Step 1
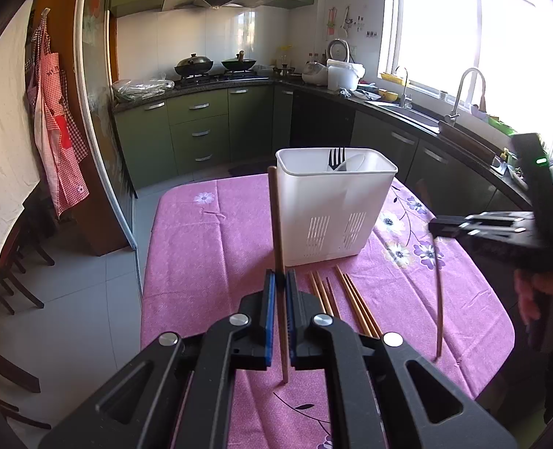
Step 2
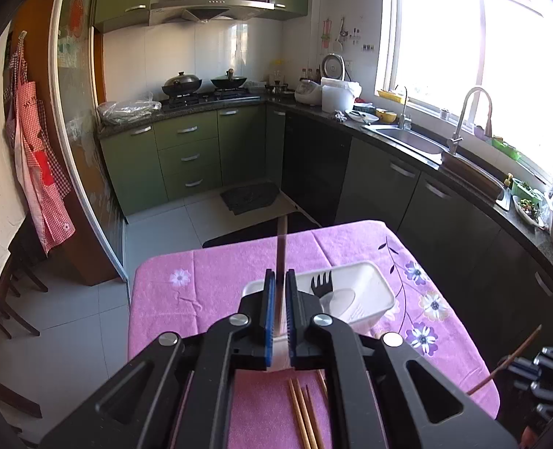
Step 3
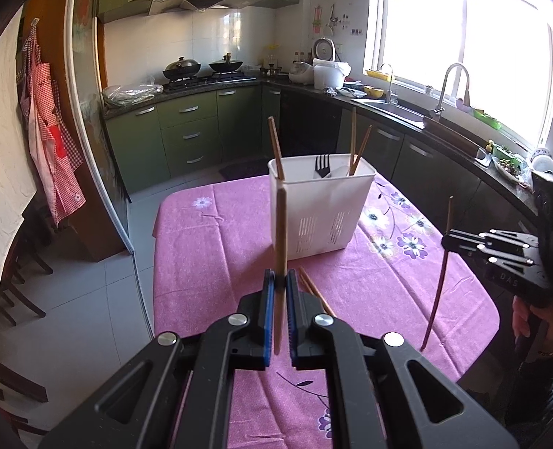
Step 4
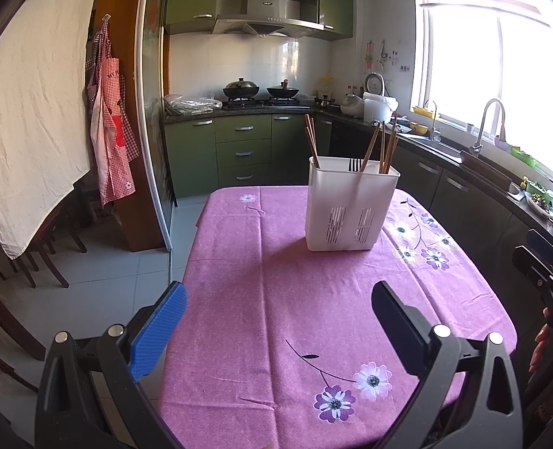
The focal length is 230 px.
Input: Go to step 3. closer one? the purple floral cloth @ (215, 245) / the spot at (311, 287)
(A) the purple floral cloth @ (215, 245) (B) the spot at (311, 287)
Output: B
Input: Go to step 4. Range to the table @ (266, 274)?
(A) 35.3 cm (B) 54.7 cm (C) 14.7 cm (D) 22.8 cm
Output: A
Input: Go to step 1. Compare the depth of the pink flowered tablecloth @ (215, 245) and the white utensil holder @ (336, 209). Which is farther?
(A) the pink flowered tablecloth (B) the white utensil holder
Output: A
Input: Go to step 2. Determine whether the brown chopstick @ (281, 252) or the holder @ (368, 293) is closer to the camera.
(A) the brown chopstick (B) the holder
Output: A
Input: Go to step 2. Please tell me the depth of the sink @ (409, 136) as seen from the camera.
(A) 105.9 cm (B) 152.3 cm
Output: A
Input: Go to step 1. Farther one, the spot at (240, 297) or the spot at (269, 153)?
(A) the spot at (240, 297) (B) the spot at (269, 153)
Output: B
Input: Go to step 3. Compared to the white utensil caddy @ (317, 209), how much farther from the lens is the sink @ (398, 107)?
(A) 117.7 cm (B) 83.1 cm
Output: B
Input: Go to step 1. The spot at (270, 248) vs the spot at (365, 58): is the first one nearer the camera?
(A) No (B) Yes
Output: B
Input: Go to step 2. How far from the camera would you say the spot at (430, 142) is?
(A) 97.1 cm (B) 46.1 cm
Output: A
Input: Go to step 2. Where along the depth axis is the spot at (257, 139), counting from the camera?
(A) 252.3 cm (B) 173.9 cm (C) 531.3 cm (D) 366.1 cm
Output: B
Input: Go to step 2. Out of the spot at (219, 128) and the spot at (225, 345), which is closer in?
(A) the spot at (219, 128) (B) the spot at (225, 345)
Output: B
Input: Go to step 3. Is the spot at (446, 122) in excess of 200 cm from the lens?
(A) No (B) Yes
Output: A
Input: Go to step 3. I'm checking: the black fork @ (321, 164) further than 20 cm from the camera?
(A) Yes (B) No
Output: A
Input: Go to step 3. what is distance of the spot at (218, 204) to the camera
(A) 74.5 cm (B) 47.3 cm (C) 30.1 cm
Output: B
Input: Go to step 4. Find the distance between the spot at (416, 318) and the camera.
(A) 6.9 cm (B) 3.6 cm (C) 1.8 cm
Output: A
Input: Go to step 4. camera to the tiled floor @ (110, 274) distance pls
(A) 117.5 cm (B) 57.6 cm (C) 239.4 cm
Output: A
